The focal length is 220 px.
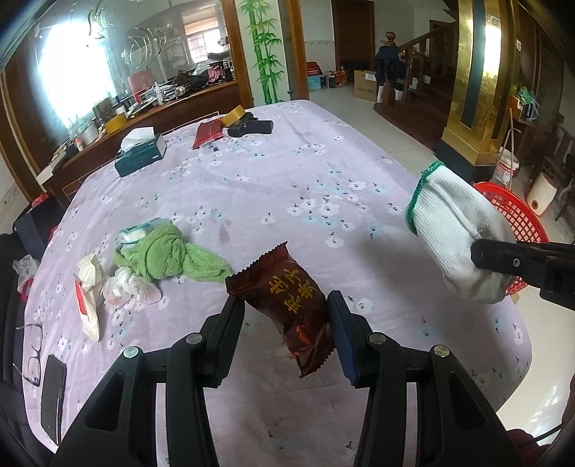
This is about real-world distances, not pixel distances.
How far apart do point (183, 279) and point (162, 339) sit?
3.25 inches

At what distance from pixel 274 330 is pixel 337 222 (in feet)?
0.52

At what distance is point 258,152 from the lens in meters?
0.43

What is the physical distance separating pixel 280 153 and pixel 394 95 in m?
3.04

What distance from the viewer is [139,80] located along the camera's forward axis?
48.42 inches

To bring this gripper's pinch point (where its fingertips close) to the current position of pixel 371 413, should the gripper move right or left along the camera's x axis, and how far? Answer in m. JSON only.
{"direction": "right", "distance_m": 0.024}

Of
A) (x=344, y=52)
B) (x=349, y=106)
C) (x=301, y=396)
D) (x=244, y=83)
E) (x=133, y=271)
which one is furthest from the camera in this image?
(x=344, y=52)

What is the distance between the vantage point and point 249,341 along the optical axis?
0.658 feet

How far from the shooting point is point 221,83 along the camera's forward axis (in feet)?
2.35

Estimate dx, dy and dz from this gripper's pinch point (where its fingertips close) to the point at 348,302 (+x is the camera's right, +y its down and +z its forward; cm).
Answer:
(6.4, 3.1, 8.3)

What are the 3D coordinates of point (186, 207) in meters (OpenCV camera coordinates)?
(-0.170, -0.053, 0.347)

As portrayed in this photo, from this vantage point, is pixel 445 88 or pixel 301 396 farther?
pixel 445 88

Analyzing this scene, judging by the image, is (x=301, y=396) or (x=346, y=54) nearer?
(x=301, y=396)

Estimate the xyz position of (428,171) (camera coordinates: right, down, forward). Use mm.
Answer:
(85, -40, 107)

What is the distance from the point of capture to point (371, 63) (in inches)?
125.88

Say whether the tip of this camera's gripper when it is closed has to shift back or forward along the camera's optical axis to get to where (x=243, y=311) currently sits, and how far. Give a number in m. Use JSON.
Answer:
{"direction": "back", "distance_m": 0.022}

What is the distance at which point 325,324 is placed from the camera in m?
0.11

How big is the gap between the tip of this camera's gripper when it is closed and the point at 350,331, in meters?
0.06

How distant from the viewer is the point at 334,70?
349.1 centimetres

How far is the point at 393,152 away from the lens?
1783mm

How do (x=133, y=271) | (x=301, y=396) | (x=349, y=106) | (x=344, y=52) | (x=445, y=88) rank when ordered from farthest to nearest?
(x=344, y=52), (x=349, y=106), (x=445, y=88), (x=133, y=271), (x=301, y=396)

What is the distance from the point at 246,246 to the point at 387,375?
0.24m

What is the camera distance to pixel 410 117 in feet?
6.78

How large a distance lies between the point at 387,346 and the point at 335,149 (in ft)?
1.32

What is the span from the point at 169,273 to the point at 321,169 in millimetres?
289

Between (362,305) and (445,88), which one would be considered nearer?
(362,305)

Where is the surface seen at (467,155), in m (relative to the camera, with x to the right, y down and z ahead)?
(1.547, -0.709, 1.308)
